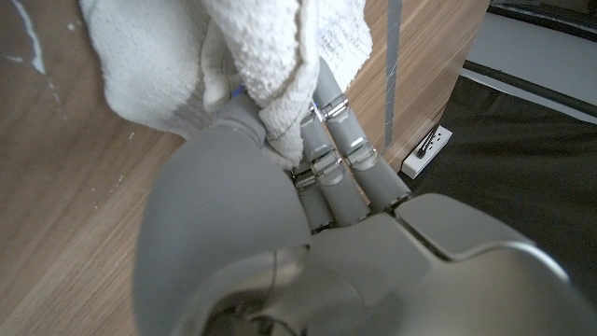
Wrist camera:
<question>what depth is the surface at column 87, row 65 at
Answer in inches. No need to be exact. Answer in JSON.</question>
<answer>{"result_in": 4}</answer>
<question>Need depth of the surface at column 51, row 52 from the camera. Answer in inches. No need to be exact. Answer in JSON.</question>
<answer>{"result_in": 3}</answer>
